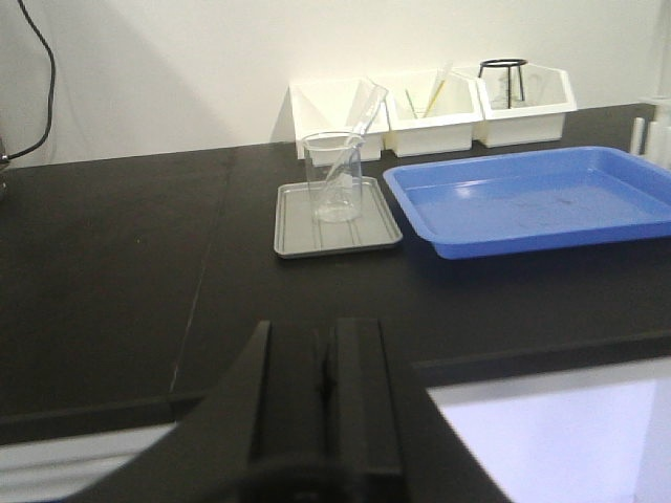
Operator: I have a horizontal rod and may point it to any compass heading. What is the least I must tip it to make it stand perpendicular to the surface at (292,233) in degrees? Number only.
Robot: 88
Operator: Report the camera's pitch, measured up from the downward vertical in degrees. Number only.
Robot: 64
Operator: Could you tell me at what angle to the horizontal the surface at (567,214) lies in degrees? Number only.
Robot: 0
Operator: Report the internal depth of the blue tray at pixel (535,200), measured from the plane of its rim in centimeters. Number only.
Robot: 3.0
